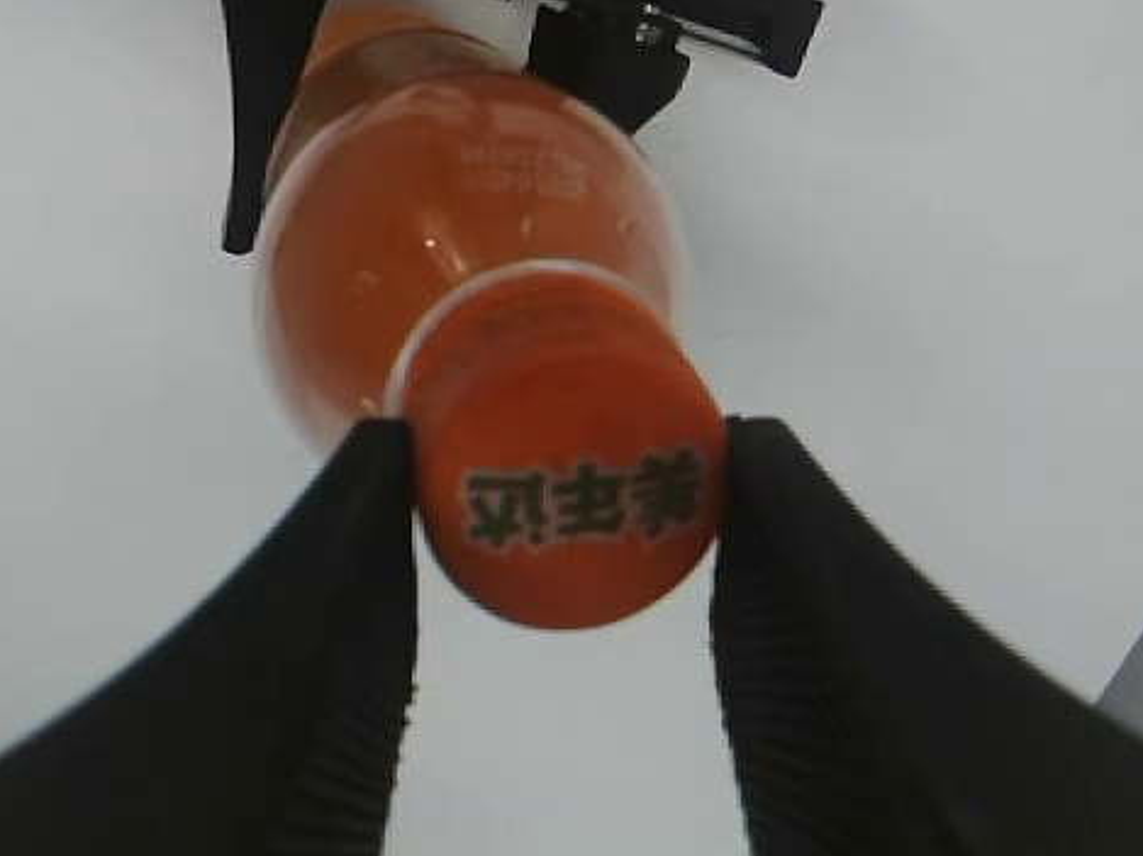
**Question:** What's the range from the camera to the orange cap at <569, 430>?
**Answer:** Depth: 10.7cm.

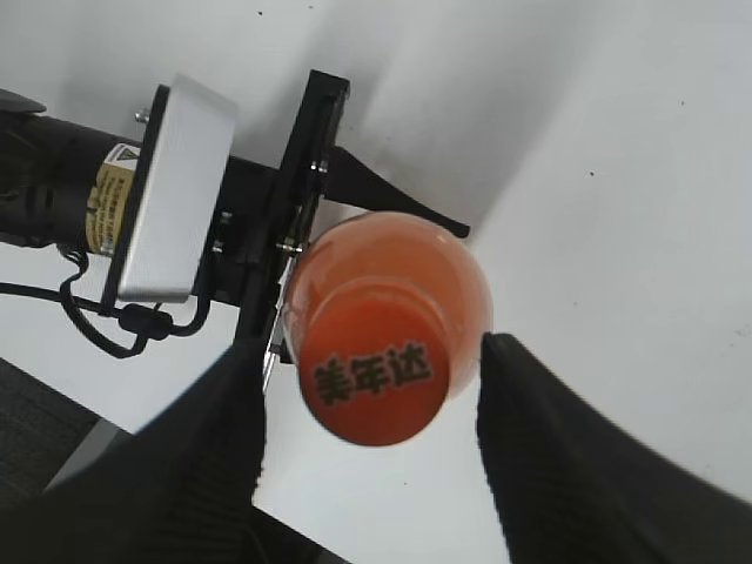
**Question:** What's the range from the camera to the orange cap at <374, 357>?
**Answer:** Depth: 10.2cm.

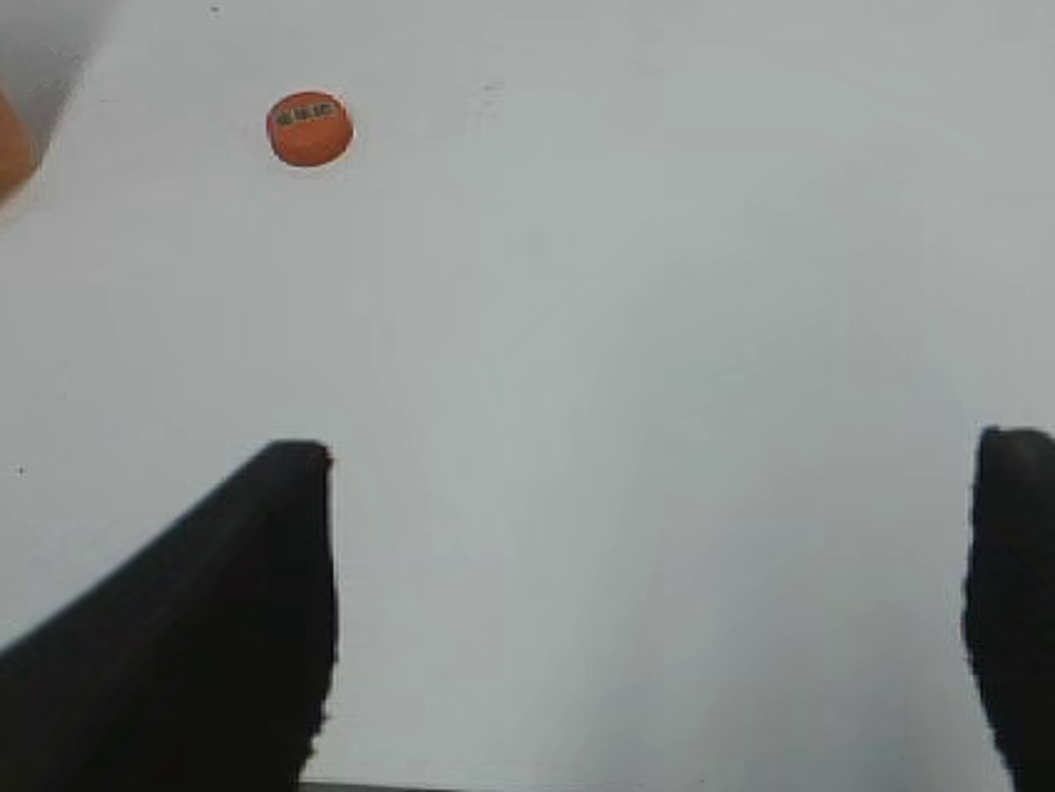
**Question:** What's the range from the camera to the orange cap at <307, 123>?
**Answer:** Depth: 45.3cm.

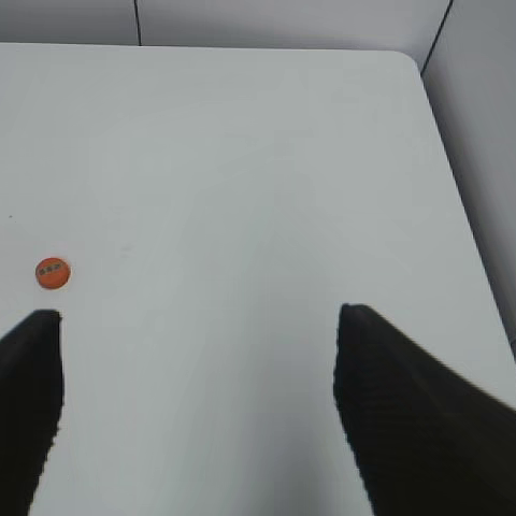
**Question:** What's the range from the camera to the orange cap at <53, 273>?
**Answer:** Depth: 48.4cm.

